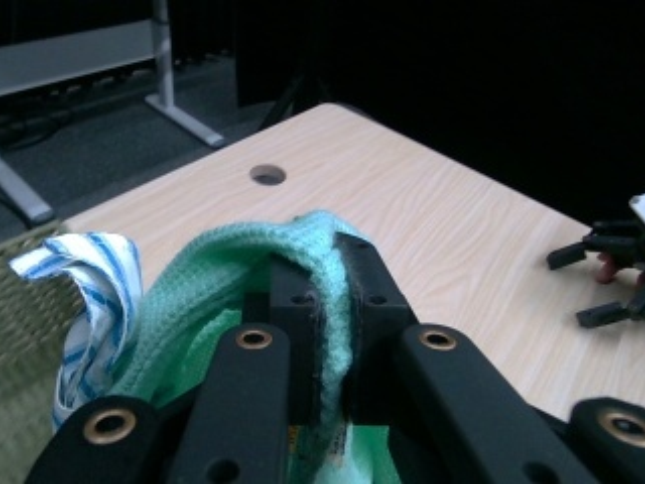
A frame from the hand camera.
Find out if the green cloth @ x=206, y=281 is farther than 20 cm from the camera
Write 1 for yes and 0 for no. 0
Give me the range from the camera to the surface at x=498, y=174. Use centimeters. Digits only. 153.8
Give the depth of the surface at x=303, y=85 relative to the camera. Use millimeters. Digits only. 1747
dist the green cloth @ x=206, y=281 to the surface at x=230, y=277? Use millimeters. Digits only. 7
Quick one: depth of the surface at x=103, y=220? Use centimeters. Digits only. 47.1
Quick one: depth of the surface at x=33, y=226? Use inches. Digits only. 51.7
